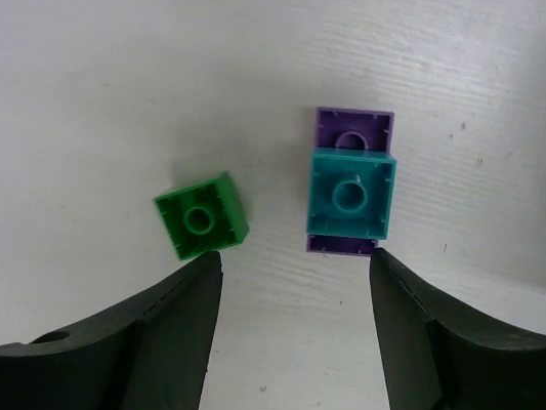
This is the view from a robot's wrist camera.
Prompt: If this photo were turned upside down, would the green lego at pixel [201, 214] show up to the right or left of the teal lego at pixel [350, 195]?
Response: Right.

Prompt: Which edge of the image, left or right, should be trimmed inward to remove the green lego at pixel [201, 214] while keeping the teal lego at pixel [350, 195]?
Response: Left.

